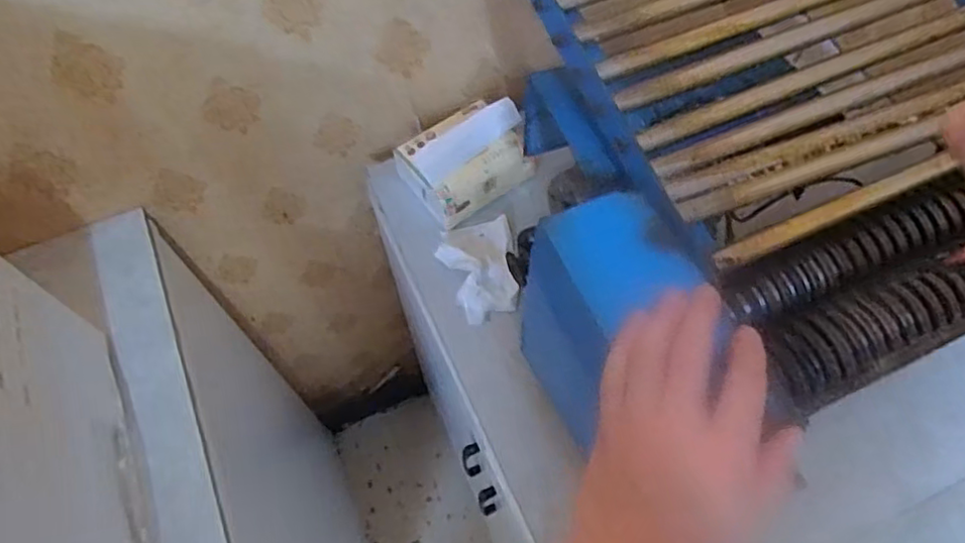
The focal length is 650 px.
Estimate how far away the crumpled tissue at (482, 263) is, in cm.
66.6
